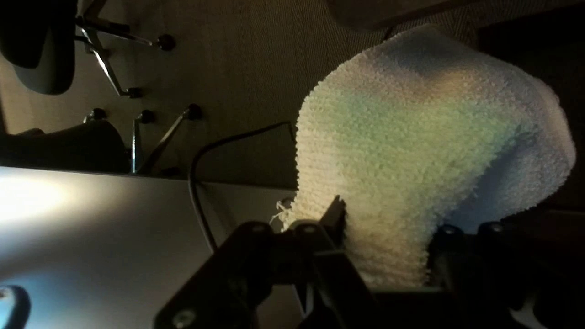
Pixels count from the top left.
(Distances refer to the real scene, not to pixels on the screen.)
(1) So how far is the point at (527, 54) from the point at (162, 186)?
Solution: 87 centimeters
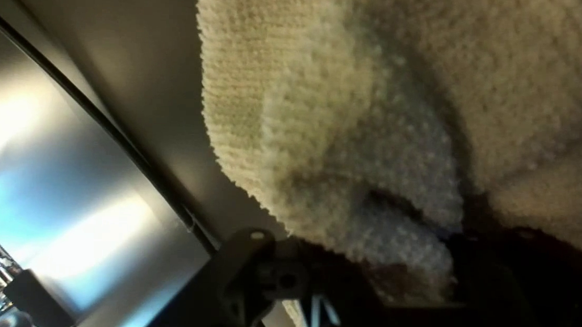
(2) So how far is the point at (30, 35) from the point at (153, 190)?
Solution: 16 centimeters
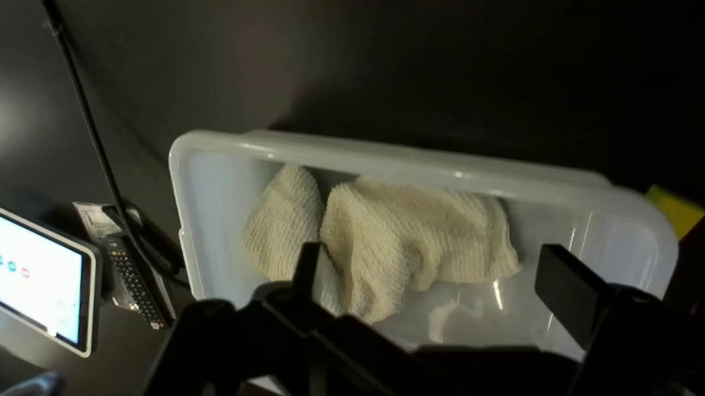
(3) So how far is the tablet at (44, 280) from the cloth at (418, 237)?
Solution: 63 centimeters
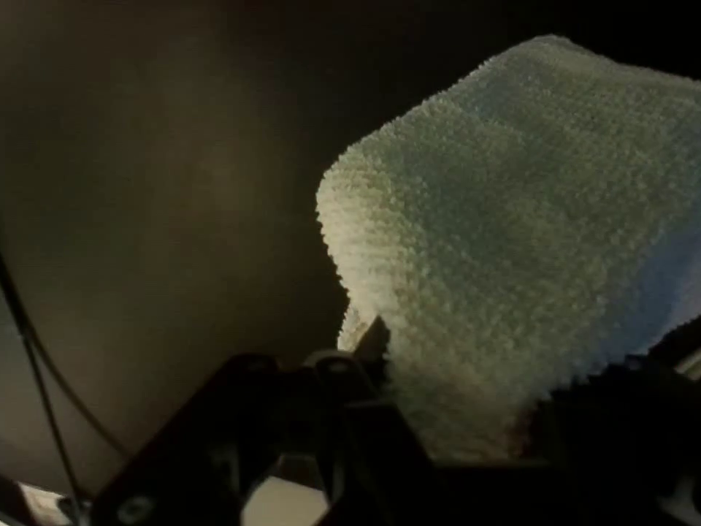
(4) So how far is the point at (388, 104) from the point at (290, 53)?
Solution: 7 centimeters
